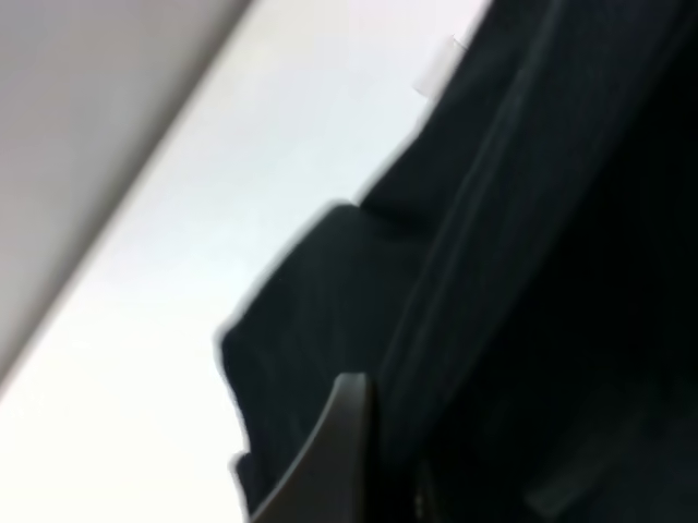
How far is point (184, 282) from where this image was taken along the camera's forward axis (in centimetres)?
34.6

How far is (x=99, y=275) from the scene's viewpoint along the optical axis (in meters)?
0.37

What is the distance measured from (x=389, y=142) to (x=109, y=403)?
0.20 meters

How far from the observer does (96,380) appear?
35.3 centimetres

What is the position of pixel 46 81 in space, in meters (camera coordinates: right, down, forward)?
(-0.144, -0.084, 0.319)

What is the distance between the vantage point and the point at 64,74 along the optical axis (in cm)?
32.3

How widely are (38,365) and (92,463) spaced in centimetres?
6.5

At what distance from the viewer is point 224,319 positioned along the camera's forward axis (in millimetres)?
334

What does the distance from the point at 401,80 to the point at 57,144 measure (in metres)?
0.18

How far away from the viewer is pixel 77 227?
1.217 feet

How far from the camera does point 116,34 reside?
331 mm

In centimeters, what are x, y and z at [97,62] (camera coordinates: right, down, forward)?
(-12.4, -9.7, 33.2)

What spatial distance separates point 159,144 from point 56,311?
109 millimetres

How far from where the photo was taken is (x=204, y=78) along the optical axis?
1.200 feet

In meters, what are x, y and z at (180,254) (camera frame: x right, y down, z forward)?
(-0.088, -0.002, 0.350)

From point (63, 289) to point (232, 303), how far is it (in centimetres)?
10.8

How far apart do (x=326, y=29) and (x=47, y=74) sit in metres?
0.14

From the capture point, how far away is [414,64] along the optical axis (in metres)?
0.32
